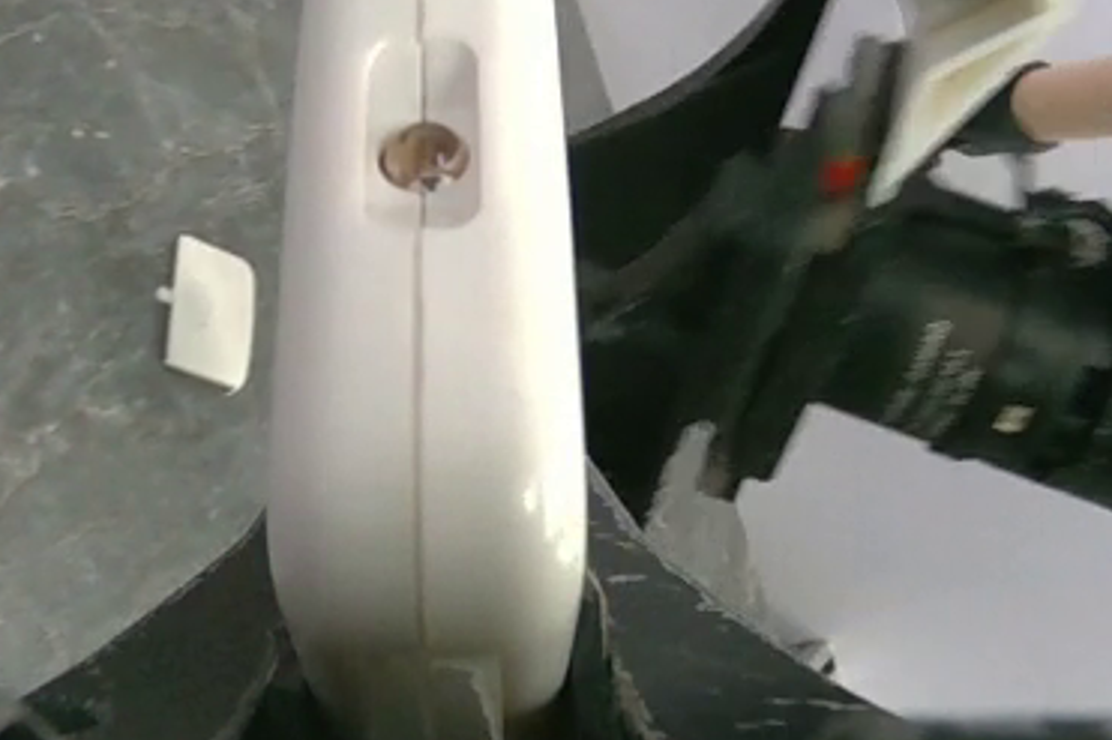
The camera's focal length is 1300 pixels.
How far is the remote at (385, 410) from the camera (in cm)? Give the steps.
Physical size ≈ 1.7 cm
Opposite edges: (271, 410), (582, 410)
Size in the image = 582 − 271 = 311 px
Depth = focal length × physical size ÷ size in the image = 1300 × 1.7 ÷ 311 = 7.1 cm
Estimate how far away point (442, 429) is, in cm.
6.7
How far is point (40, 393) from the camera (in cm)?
38.0
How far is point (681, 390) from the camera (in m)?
0.254
